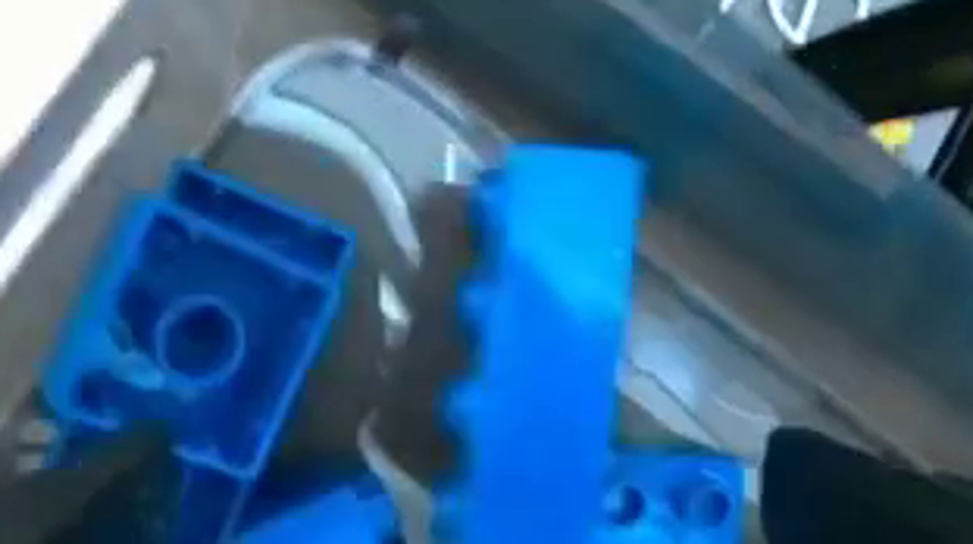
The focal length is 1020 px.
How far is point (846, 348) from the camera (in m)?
0.199
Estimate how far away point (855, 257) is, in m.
0.177
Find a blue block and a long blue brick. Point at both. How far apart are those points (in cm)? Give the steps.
Blue block: pixel (545, 298), depth ≈ 15.5 cm
Long blue brick: pixel (198, 326), depth ≈ 14.5 cm
Gap in the image plane ≈ 5.1 cm
Depth gap = 15.5 - 14.5 = 1.0 cm
Total distance = sqrt(gap in the image plane^2 + depth gap^2) = sqrt(5.1^2 + 1.0^2) = 5.2 cm
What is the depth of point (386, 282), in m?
0.187
